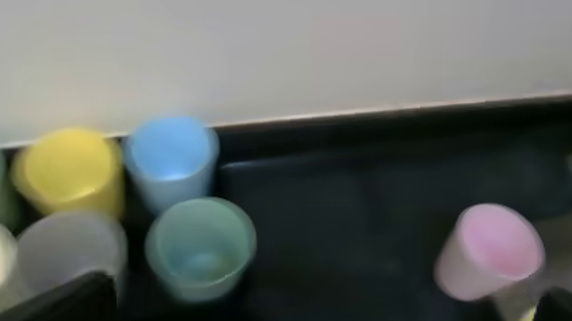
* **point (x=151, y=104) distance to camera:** 41 centimetres.
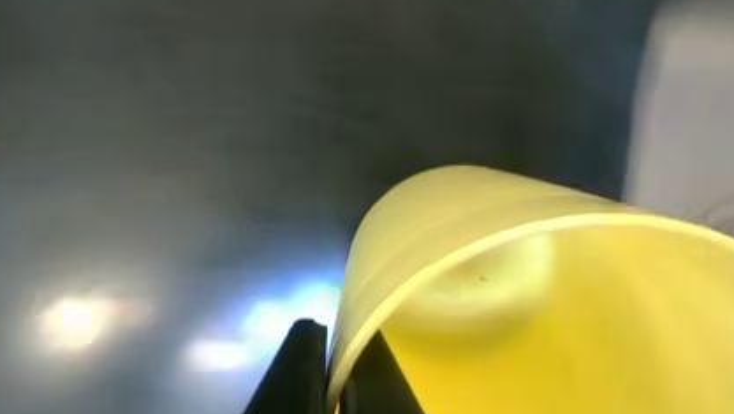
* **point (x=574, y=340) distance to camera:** 13 centimetres.
